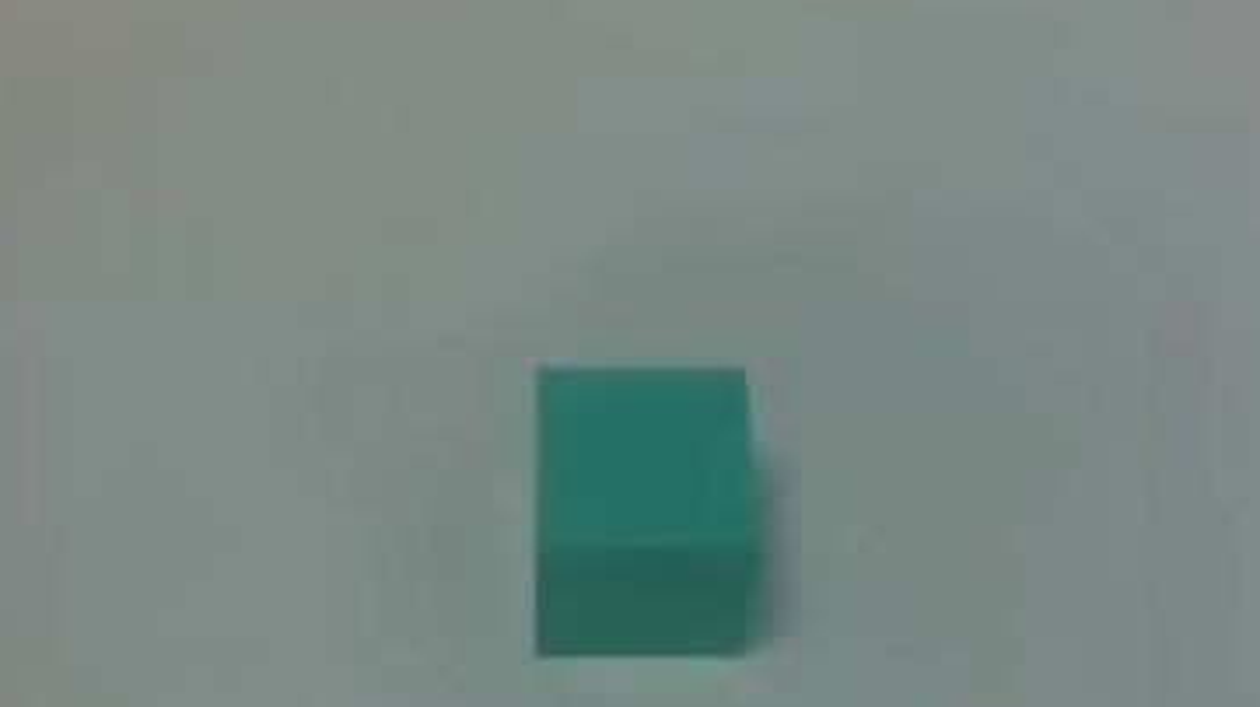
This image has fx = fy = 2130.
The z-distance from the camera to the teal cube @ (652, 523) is 38 cm.
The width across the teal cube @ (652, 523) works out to 4 cm.
